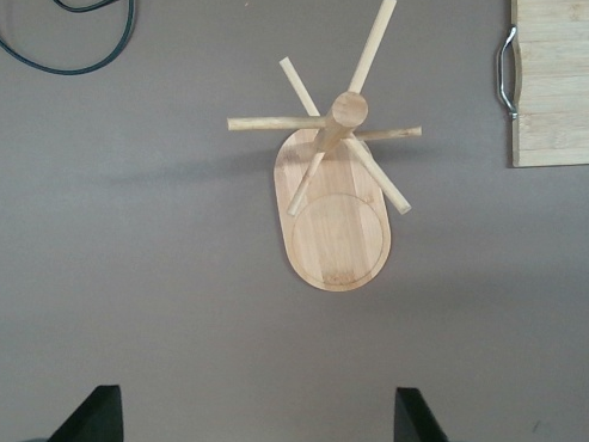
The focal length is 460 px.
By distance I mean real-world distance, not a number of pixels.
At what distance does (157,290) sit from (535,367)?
1.729 ft

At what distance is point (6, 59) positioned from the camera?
59.4 cm

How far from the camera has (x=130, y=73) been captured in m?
0.60

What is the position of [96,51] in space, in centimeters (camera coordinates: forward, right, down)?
(59.7, -25.5, -21.7)

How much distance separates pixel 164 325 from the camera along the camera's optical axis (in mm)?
615

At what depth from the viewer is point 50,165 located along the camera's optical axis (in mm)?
602

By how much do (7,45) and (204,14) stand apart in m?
0.26

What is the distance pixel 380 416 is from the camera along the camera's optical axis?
24.76 inches

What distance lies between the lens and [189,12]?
1.959 ft

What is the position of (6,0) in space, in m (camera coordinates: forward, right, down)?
(0.591, -0.367, -0.281)

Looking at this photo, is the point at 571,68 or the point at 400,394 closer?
the point at 400,394

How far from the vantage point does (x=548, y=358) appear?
2.067 ft

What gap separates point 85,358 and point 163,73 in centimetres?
39.5

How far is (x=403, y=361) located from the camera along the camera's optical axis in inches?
24.64

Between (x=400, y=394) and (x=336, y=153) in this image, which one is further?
(x=336, y=153)

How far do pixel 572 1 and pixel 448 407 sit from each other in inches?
21.65
